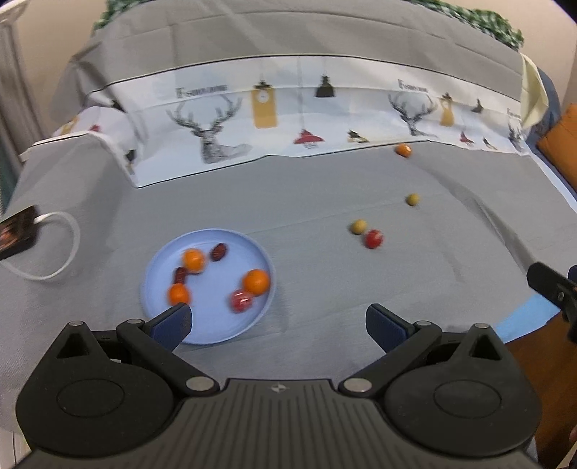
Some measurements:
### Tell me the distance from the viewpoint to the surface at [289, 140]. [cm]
65.6 cm.

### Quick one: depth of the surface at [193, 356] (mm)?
320 mm.

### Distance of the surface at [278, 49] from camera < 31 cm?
Nope.

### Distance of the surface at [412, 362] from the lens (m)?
0.068 m.

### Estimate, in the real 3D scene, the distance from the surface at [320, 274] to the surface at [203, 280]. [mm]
180 mm.

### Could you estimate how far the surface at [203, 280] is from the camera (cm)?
39.4 cm.

